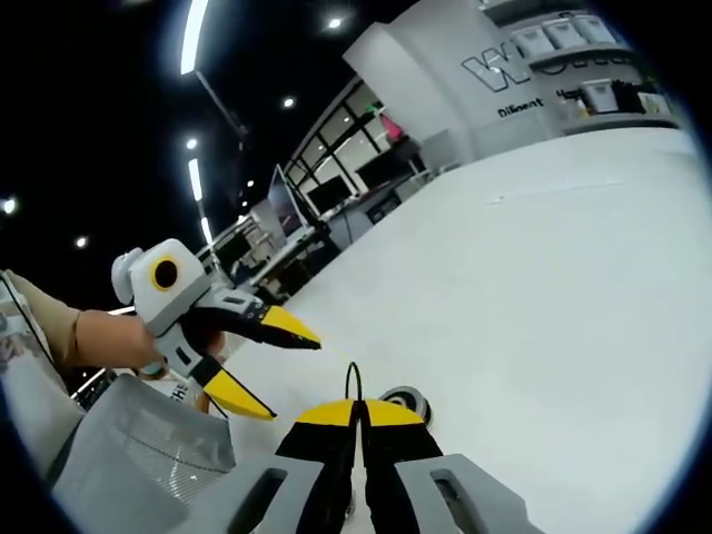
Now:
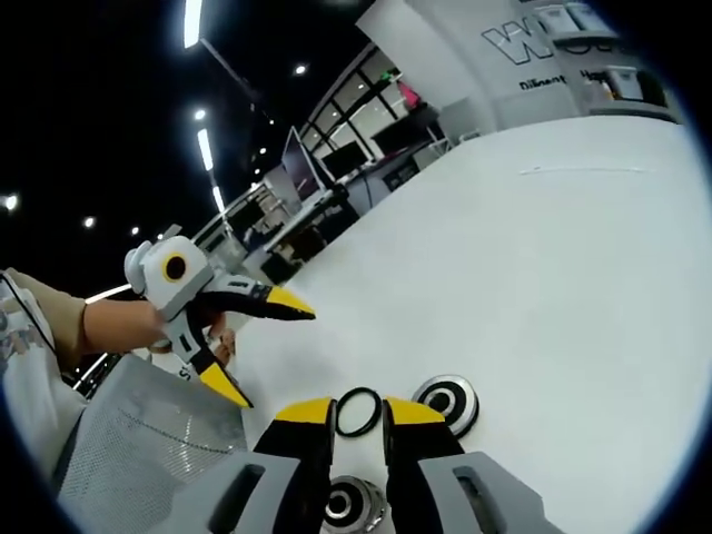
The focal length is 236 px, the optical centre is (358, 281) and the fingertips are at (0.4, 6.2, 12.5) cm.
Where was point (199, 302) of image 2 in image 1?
[193, 316]
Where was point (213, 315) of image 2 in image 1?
[207, 333]
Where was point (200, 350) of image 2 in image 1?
[203, 360]
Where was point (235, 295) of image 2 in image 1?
[229, 313]
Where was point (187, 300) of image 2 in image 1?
[180, 313]
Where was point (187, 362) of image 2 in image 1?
[186, 376]
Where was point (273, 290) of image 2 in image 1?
[270, 310]
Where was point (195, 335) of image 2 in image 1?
[193, 346]
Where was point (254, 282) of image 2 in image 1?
[251, 298]
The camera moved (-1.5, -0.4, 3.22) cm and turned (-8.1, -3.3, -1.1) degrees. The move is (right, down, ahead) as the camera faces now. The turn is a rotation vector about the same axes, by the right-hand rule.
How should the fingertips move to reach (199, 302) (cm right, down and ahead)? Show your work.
Same point in image 1: (193, 316)
Lens distortion: too large to triangulate
Estimated depth ≈ 20.9 cm
Right of the camera ≈ -16.9 cm
Down from the camera ≈ 2.2 cm
Offset = (right, down, depth) - fingertips = (-16.9, 2.2, 20.9) - (0.4, 6.2, 12.5) = (-17.3, -4.0, 8.4) cm
Would the fingertips close on that exact spot? no
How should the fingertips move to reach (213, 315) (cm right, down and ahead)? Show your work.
Same point in image 1: (207, 333)
Lens distortion: too large to triangulate
Estimated depth ≈ 23.0 cm
Right of the camera ≈ -16.6 cm
Down from the camera ≈ 3.8 cm
Offset = (right, down, depth) - fingertips = (-16.6, 3.8, 23.0) - (0.4, 6.2, 12.5) = (-17.0, -2.4, 10.5) cm
Would the fingertips close on that exact spot? no
